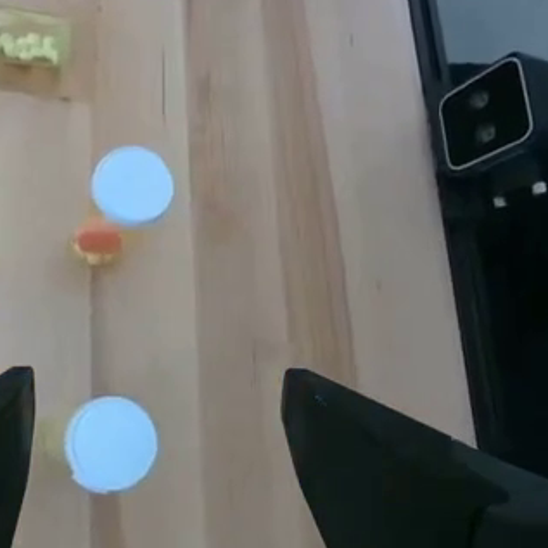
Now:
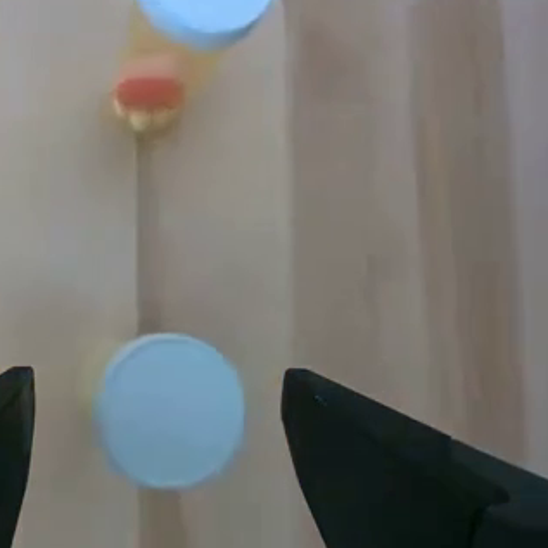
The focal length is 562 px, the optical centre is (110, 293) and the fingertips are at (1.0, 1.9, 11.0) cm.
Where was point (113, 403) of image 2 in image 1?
[78, 434]
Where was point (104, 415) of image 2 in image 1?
[67, 454]
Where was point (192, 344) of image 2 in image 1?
[129, 404]
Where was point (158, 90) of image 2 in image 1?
[105, 240]
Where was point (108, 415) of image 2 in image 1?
[71, 451]
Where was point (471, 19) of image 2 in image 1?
[316, 199]
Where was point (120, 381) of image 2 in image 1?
[80, 425]
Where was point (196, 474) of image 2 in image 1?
[131, 480]
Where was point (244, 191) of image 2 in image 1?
[165, 305]
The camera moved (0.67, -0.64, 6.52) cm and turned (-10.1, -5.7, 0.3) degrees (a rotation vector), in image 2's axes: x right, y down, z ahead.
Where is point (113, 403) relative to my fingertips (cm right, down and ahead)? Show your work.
Same point in image 1: (78, 434)
Lens distortion: small
Corrected for the turn = (78, 434) rotated by (10.1, 5.7, -0.3) degrees = (135, 332)
Disparity in y = 332 - 403 = -71 px
Pixels from centre = 332 - 293 = 39 px
Depth = (focal length * move down - pixels from centre * move ahead) / disparity = (562 * (-0.64) - 39 * 6.52) / (-71) = (-359.68 - 254.28) / (-71) = -613.96 / (-71) = 8.6 cm
Right of the camera = (x - centre x) * depth / focal length = (113 - 110) * 8.6 / 562 = 0.0 cm
Down from the camera = (y - centre y) * depth / focal length = (403 - 293) * 8.6 / 562 = 1.7 cm
Offset = (right, down, depth) - fingertips = (0.0, 1.7, 8.6) - (1.0, 1.9, 11.0) = (-1.0, -0.2, -2.4) cm
Would the fingertips close on that exact spot? yes
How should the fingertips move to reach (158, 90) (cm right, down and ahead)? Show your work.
Same point in image 1: (105, 240)
Lens distortion: small
Corrected for the turn = (105, 240) rotated by (10.1, 5.7, -0.3) degrees = (161, 137)
Disparity in y = 137 - 90 = 47 px
Pixels from centre = 137 - 293 = -156 px
Depth = (focal length * move down - pixels from centre * move ahead) / disparity = (562 * (-0.64) - (-156) * 6.52) / 47 = (-359.68 - (-1017.12)) / 47 = 657.44 / 47 = 14.0 cm
Right of the camera = (x - centre x) * depth / focal length = (158 - 110) * 14.0 / 562 = 1.2 cm
Down from the camera = (y - centre y) * depth / focal length = (90 - 293) * 14.0 / 562 = -5.1 cm
Offset = (right, down, depth) - fingertips = (1.2, -5.1, 14.0) - (1.0, 1.9, 11.0) = (0.2, -7.0, 3.0) cm
Would the fingertips close on that exact spot? no
